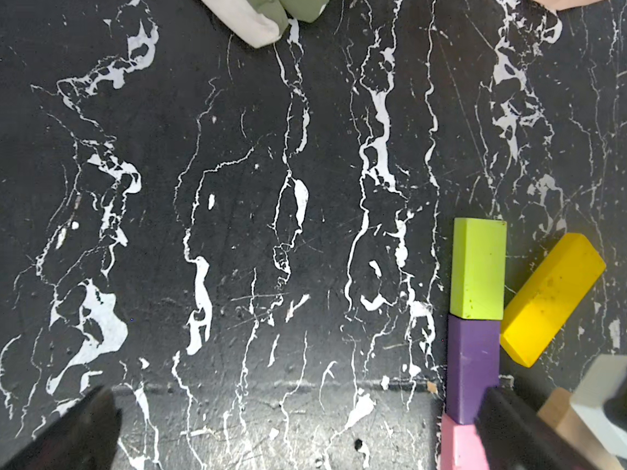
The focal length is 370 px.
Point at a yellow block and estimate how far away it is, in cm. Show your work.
Location: (563, 279)
Edges: (507, 352), (590, 243)
Size in pixels = √((590 − 507)² + (352 − 243)²) = 137 px
Real size ≈ 9.3 cm
Distance = focal length × real size / size in pixels = 370 × 9.3 / 137 = 25.1 cm
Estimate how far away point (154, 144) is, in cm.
21.6
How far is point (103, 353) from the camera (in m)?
0.20
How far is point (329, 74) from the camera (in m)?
0.24
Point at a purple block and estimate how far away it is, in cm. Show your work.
Location: (471, 334)
Edges: (447, 369), (499, 370)
Size in pixels = √((499 − 447)² + (370 − 369)²) = 52 px
Real size ≈ 3.2 cm
Distance = focal length × real size / size in pixels = 370 × 3.2 / 52 = 22.8 cm
